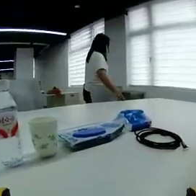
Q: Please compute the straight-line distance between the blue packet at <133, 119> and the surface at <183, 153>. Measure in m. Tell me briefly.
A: 0.24 m or so.
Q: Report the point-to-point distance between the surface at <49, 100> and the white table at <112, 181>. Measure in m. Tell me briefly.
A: Roughly 3.28 m.
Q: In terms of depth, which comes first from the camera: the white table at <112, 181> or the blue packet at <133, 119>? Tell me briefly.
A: The white table.
